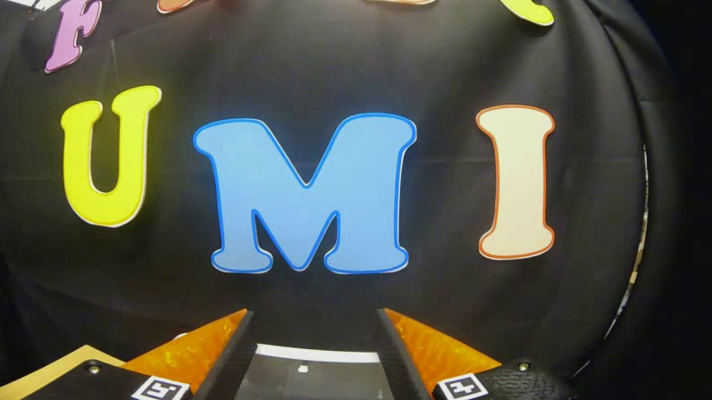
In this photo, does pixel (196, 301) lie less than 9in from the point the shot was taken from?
no
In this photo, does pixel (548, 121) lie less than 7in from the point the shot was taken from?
no
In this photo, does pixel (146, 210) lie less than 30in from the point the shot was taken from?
yes
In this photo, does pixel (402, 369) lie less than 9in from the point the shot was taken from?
yes
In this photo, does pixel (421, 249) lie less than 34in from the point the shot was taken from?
yes
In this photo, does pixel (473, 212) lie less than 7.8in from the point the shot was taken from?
no
